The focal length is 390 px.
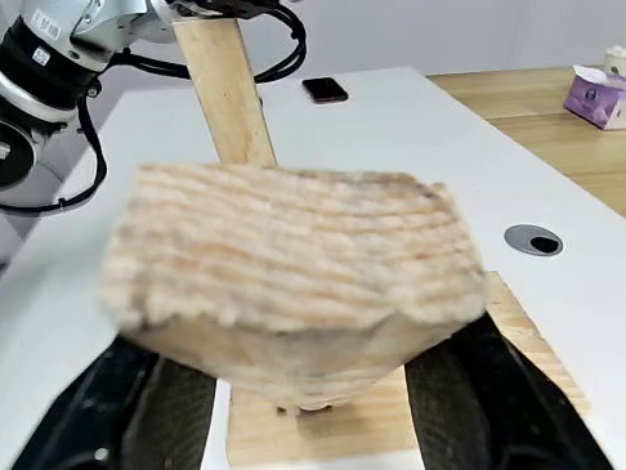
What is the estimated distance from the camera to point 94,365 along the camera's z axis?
6.0 centimetres

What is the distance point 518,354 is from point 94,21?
12.18 inches

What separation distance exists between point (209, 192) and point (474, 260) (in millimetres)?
44

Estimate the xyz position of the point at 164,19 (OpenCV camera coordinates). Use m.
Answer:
(-0.093, -0.133, 0.253)

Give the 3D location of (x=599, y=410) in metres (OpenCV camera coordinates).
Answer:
(0.207, 0.127, 0.279)

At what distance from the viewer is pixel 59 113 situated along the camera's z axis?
0.308 meters

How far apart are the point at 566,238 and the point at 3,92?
0.545 meters

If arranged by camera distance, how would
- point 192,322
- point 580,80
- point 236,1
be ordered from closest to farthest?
point 192,322, point 236,1, point 580,80

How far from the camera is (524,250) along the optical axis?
1.424 ft

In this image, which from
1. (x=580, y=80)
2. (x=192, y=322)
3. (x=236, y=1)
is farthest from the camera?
(x=580, y=80)

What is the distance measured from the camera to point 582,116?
2.486 feet

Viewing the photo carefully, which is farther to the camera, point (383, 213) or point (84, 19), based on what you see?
point (84, 19)

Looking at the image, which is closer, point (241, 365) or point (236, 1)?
point (241, 365)

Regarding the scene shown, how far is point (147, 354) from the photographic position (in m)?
0.060

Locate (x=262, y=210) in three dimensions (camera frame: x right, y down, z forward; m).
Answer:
(-0.008, -0.004, 0.061)

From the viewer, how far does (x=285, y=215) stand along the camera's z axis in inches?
2.41

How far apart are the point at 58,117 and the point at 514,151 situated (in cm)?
60.9

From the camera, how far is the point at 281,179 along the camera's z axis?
64mm

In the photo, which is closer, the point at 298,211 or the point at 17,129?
the point at 298,211

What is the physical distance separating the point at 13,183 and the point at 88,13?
156mm

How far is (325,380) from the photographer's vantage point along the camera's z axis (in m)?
0.073

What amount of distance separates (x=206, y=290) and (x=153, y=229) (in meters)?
0.013

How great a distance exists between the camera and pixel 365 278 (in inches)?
2.25
